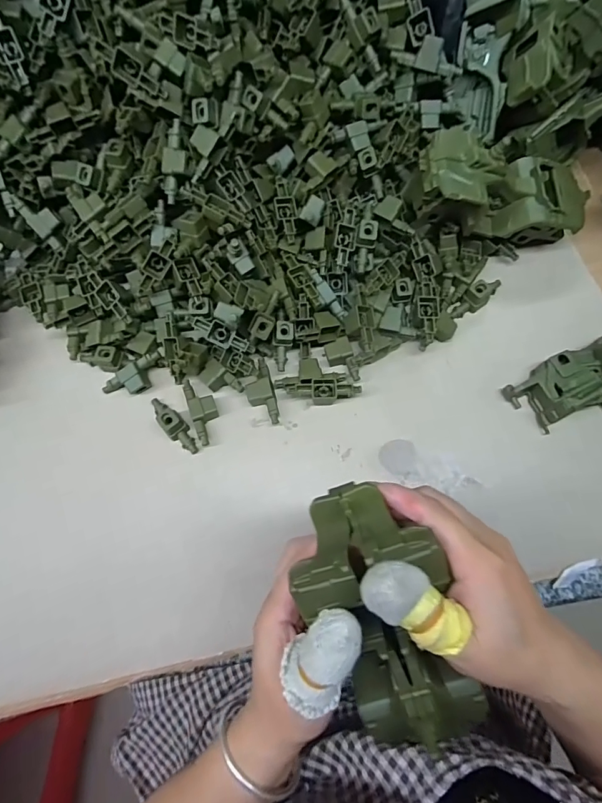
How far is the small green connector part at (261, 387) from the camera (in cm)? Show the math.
Endpoints: (258, 358), (277, 424)
Actual size: about 6.5 cm
Apparent size = sqrt((277 - 258)^2 + (424 - 358)^2) = 69 px
Focal length: about 420 px
Distance = focal length * actual size / apparent size = 420 * 6.5 / 69 = 39.6 cm
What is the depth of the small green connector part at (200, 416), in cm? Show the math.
Endpoints: (185, 378), (209, 444)
Actual size: about 6.6 cm
Apparent size = sqrt((209 - 185)^2 + (444 - 378)^2) = 70 px
Distance = focal length * actual size / apparent size = 420 * 6.6 / 70 = 39.6 cm
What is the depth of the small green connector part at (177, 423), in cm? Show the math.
Endpoints: (152, 399), (196, 453)
Actual size: about 6.5 cm
Apparent size = sqrt((196 - 152)^2 + (453 - 399)^2) = 70 px
Distance = focal length * actual size / apparent size = 420 * 6.5 / 70 = 39.0 cm
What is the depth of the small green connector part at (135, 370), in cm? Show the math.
Endpoints: (103, 387), (160, 358)
Actual size: about 6.2 cm
Apparent size = sqrt((160 - 103)^2 + (387 - 358)^2) = 64 px
Distance = focal length * actual size / apparent size = 420 * 6.2 / 64 = 40.7 cm
